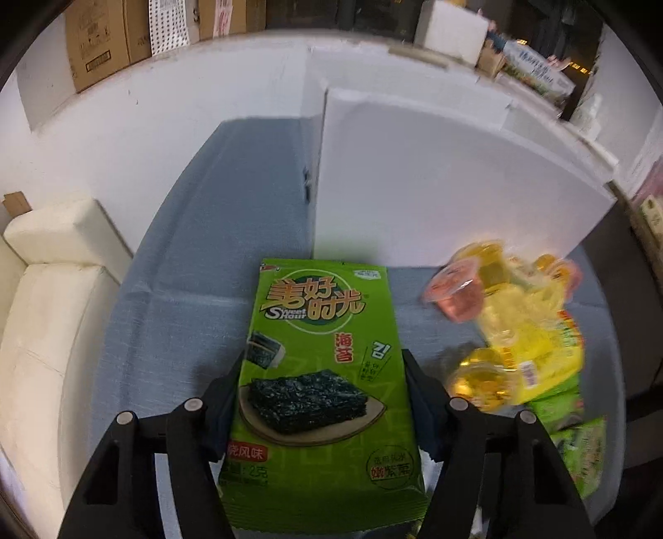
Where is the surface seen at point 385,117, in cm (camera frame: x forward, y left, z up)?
(8.5, -2.4, 6.9)

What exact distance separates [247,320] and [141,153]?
0.435 m

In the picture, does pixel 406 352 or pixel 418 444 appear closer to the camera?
pixel 418 444

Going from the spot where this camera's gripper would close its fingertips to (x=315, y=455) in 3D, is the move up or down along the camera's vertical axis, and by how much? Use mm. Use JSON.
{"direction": "down", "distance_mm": 27}

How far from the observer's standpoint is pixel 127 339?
13.1 centimetres

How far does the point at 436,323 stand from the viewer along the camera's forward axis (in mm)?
160

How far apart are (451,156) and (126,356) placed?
22.5 centimetres

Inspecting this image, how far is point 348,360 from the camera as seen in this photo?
4.32 inches

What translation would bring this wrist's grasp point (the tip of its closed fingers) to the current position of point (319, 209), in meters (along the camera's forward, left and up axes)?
(0.001, 0.004, 0.076)

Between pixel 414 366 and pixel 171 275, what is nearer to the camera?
pixel 414 366

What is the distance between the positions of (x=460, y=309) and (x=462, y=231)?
5.5 centimetres

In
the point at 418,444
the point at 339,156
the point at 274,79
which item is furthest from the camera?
the point at 274,79

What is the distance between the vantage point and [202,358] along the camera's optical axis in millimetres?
135

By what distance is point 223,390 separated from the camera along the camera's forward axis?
0.086m

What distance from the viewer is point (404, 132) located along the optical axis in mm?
92

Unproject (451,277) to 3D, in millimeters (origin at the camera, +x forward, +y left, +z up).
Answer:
(157, -84, 6)

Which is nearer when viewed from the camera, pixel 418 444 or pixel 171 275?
pixel 418 444

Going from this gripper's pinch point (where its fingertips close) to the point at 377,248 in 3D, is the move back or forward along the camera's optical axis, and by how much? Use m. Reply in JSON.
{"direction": "forward", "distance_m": 0.036}

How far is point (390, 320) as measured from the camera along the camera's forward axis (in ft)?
0.417

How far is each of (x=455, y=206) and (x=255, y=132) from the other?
265mm

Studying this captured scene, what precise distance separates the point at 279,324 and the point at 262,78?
338mm

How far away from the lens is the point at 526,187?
11.8 cm

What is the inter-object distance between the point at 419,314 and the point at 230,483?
5.75 inches

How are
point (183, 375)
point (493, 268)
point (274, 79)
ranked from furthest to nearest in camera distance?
1. point (274, 79)
2. point (493, 268)
3. point (183, 375)

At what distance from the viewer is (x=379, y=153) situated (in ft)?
0.334

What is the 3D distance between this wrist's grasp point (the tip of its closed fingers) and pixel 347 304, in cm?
2.8

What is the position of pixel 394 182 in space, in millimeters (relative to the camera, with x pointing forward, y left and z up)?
(117, -34, 53)
